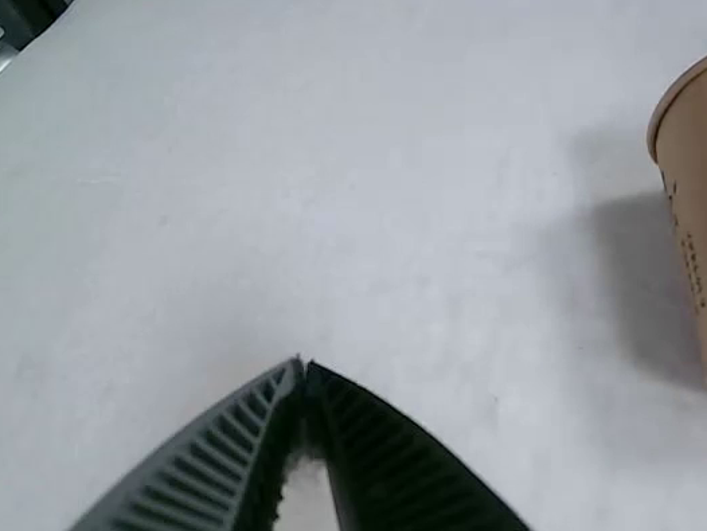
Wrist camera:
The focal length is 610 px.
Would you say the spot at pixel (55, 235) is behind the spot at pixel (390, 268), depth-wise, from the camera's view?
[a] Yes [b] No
[a] Yes
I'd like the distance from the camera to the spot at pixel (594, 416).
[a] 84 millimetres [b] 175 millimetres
[b] 175 millimetres
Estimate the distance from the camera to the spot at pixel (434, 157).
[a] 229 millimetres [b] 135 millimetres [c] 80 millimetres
[a] 229 millimetres
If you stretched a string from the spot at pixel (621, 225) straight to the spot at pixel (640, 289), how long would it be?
23 millimetres.
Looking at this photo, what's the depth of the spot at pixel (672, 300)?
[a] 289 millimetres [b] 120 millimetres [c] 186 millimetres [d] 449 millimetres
[c] 186 millimetres
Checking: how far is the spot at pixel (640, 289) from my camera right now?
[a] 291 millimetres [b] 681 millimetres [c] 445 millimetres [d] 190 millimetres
[d] 190 millimetres
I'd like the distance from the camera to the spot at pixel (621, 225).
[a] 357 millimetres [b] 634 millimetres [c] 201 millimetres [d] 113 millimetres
[c] 201 millimetres
